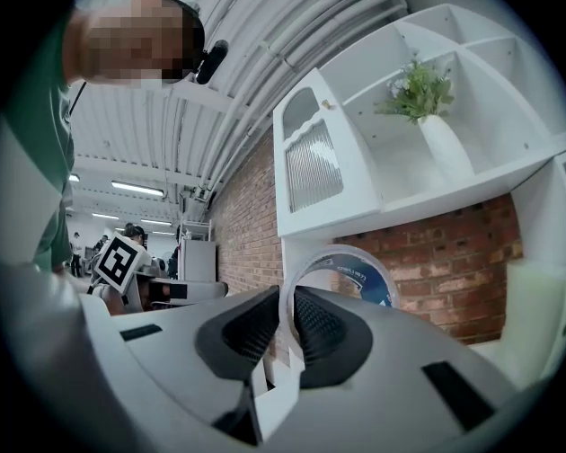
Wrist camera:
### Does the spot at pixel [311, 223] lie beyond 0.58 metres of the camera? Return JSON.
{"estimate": false}

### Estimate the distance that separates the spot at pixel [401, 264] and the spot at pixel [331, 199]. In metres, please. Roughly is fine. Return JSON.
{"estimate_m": 0.39}

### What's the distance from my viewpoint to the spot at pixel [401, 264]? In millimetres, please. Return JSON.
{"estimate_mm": 397}

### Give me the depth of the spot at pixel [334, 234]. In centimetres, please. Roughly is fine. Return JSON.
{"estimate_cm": 46}

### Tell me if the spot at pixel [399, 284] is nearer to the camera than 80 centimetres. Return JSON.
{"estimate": true}

